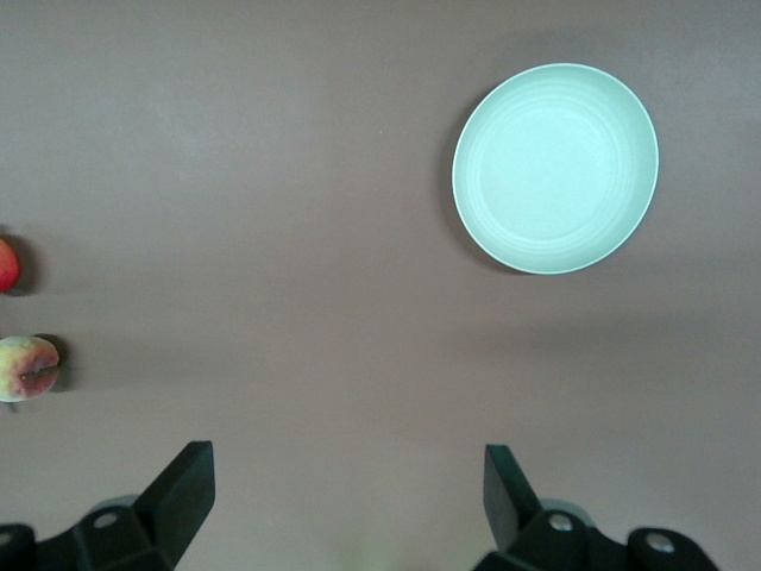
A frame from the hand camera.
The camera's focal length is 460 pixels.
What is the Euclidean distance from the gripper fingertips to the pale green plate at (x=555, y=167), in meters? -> It measures 0.448 meters.
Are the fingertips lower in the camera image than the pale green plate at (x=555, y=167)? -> Yes.
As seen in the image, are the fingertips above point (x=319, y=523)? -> Yes.
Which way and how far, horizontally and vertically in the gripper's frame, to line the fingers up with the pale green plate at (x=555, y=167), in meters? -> Shift 0.207 meters right and 0.153 meters up.
